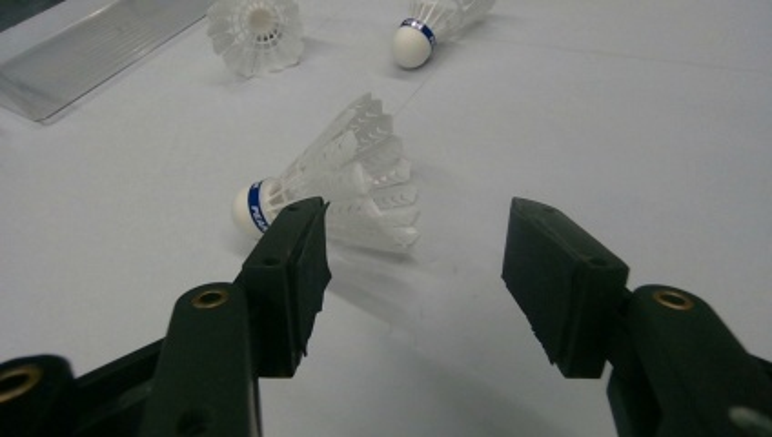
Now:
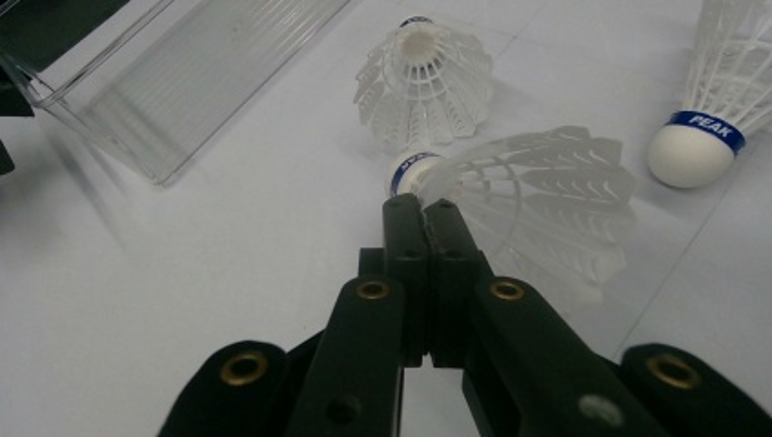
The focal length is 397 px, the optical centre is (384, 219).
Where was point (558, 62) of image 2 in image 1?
[353, 28]
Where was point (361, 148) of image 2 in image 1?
[218, 82]
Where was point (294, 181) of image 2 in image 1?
[163, 105]
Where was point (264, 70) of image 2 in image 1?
[144, 50]
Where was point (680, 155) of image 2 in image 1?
[403, 44]
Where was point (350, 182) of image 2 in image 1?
[208, 99]
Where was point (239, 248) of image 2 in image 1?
[112, 147]
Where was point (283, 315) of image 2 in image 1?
[147, 174]
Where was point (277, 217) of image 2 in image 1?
[147, 125]
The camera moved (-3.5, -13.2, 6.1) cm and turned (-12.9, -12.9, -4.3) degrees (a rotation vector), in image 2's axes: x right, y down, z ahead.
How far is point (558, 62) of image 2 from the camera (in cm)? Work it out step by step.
Same point in image 1: (353, 28)
Lens distortion: small
Without the rotation = (353, 28) rotated by (12.9, 12.9, 4.3) degrees = (466, -100)
Disparity in y = -100 - 62 = -162 px
Pixels from centre = -100 - 219 = -319 px
Depth = (focal length * move down - pixels from centre * move ahead) / disparity = (397 * (-13.2) - (-319) * 6.1) / (-162) = (-5240.4 - (-1945.9)) / (-162) = -3294.5 / (-162) = 20.3 cm
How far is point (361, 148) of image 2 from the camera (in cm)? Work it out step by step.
Same point in image 1: (218, 82)
Lens distortion: small
Without the rotation = (218, 82) rotated by (12.9, 12.9, 4.3) degrees = (318, -25)
Disparity in y = -25 - 148 = -173 px
Pixels from centre = -25 - 219 = -244 px
Depth = (focal length * move down - pixels from centre * move ahead) / disparity = (397 * (-13.2) - (-244) * 6.1) / (-173) = (-5240.4 - (-1488.4)) / (-173) = -3752 / (-173) = 21.7 cm
